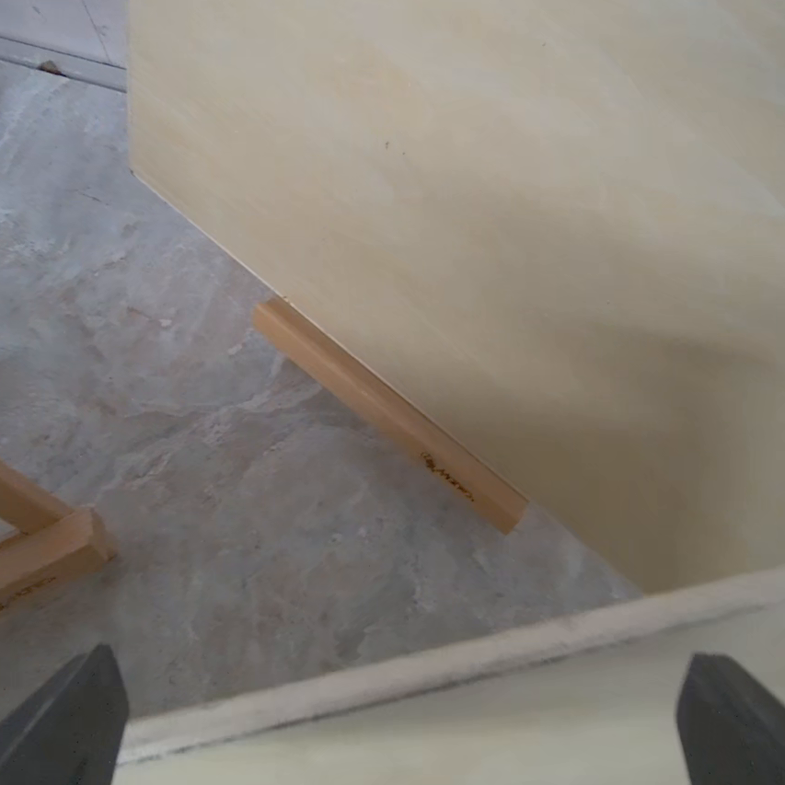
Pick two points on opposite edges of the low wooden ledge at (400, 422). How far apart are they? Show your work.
Physical span ≈ 19.3 cm
Endpoints: (256, 305), (520, 520)
Apparent span = √((520 - 256)² + (520 - 305)²) = 340 px
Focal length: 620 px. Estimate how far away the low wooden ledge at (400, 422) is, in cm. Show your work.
Distance from the camera = focal length × physical span / apparent span = 620 × 19.3 / 340 = 35.2 cm
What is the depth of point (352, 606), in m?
0.373
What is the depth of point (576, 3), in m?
0.213
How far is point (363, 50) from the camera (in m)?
0.272
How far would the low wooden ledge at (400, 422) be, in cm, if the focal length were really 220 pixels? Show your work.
Distance from the camera = focal length × physical span / apparent span = 220 × 19.3 / 340 = 12.5 cm
